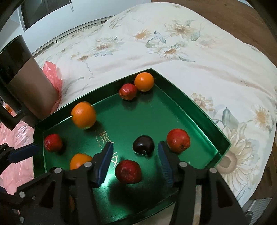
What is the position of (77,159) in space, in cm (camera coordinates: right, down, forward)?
(-7.4, 5.5, 11.3)

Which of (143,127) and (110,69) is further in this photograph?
(110,69)

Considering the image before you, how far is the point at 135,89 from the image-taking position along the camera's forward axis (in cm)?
19.4

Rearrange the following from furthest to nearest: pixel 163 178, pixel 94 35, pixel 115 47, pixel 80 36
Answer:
pixel 80 36, pixel 94 35, pixel 115 47, pixel 163 178

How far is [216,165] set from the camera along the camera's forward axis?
9.3 centimetres

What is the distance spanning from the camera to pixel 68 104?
0.588 ft

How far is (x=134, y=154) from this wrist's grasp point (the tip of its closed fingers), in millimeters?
25

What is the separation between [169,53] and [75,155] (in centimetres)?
35.8

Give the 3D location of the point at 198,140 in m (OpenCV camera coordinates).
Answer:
(0.101, 0.039, 0.148)

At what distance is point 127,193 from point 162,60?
317 millimetres

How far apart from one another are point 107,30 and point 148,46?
1.509 feet

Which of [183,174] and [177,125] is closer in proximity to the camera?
[183,174]

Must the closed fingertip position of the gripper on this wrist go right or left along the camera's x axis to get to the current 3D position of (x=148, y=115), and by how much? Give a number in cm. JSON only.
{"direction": "right", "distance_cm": 2.1}

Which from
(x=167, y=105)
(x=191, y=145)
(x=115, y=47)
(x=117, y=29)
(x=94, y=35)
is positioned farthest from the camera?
(x=94, y=35)

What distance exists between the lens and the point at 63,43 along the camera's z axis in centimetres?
66.9

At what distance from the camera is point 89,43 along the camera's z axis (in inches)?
18.08

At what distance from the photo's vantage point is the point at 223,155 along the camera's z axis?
0.10 m

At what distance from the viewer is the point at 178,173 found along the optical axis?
0.07m

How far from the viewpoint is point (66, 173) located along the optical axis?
0.07 metres

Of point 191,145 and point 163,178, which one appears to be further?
point 191,145

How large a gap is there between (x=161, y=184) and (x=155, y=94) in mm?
162

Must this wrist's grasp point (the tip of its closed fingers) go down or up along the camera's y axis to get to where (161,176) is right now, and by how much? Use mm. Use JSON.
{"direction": "down", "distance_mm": 44}

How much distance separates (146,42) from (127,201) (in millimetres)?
484

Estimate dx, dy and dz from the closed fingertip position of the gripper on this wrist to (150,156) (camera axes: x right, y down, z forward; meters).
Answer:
(0.020, 0.020, 0.014)

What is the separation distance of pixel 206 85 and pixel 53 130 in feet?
1.18

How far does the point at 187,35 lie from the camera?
32.3cm

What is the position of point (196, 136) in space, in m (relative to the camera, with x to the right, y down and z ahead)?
(0.099, 0.033, 0.152)
